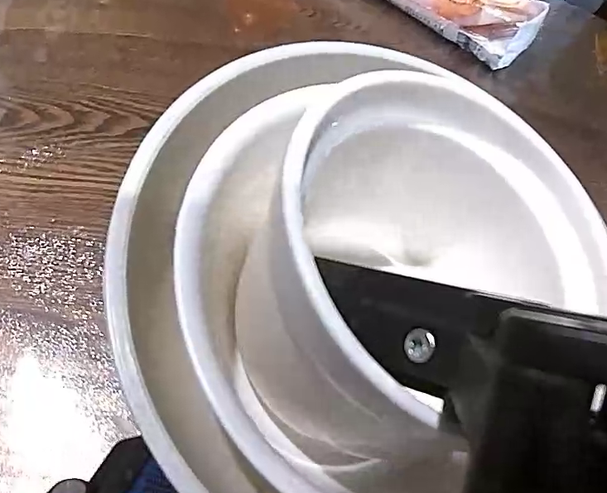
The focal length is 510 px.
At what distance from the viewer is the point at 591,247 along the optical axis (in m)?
0.11

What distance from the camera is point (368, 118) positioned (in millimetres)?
111

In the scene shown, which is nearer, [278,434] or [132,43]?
[278,434]

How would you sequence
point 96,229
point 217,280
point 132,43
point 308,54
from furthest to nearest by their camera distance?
1. point 132,43
2. point 96,229
3. point 308,54
4. point 217,280

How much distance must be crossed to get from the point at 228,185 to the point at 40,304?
126 mm

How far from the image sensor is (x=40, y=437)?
0.16 metres

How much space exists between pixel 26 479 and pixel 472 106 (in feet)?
0.60

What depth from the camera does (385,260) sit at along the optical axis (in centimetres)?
13.2

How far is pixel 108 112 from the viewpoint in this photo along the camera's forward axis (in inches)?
9.82

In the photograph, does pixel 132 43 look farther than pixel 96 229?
Yes

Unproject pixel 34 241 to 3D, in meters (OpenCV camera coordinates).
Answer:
(-0.118, -0.002, 0.198)

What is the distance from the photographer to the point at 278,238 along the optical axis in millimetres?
80

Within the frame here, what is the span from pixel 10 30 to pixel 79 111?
0.330ft

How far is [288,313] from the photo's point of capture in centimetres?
8.0

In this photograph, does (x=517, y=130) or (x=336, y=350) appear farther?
(x=517, y=130)

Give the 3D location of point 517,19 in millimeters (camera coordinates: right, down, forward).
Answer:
(163, -183, 348)

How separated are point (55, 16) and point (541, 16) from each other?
0.38 metres

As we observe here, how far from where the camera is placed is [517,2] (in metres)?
0.36

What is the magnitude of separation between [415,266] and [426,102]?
0.04 meters

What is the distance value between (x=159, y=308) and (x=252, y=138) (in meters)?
0.04

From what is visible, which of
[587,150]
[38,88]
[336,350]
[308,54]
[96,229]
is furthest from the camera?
[587,150]

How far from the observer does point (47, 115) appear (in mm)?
237

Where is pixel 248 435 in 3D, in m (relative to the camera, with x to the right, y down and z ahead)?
(-0.010, 0.031, 0.079)
